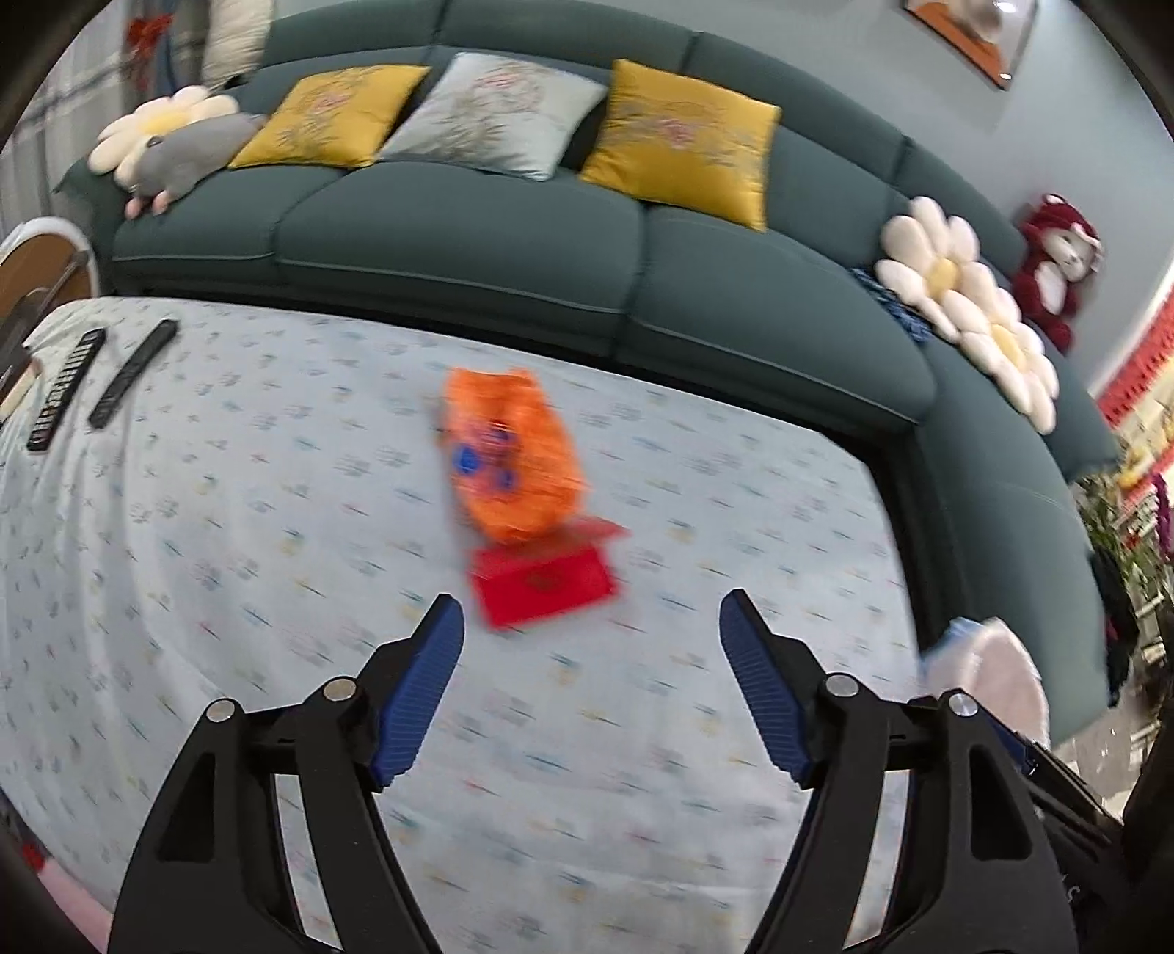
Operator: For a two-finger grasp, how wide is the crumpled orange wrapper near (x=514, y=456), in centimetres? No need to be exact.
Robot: 9 centimetres.
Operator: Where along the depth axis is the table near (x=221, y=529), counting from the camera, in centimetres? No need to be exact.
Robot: 24 centimetres.
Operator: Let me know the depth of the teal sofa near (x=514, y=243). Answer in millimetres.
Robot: 670 millimetres.
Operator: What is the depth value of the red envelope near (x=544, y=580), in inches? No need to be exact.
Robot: 11 inches.
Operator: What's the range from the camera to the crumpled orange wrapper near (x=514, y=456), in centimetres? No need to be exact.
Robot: 32 centimetres.
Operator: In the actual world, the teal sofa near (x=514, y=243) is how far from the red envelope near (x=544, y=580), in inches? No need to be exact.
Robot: 24 inches.
